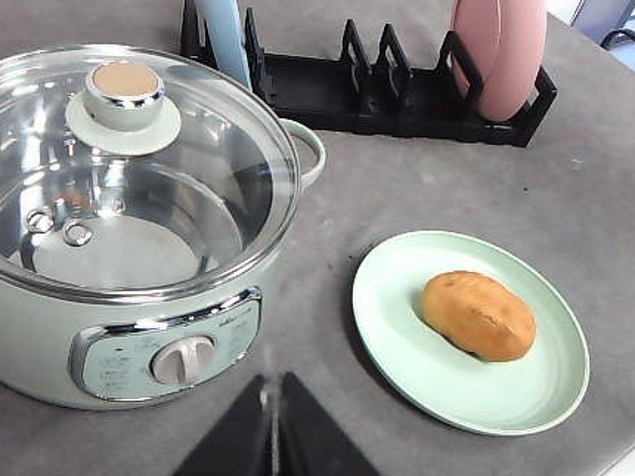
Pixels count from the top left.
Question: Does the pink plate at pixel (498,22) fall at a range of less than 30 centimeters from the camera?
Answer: No.

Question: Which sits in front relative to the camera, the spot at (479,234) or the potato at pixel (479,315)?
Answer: The potato at pixel (479,315).

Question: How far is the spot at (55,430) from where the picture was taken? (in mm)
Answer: Approximately 442 millimeters.

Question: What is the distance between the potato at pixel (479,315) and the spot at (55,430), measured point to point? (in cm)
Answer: Approximately 33 centimeters.

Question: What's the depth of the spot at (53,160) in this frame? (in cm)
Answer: Approximately 51 centimeters.

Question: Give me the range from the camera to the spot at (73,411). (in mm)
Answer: Approximately 453 millimeters.

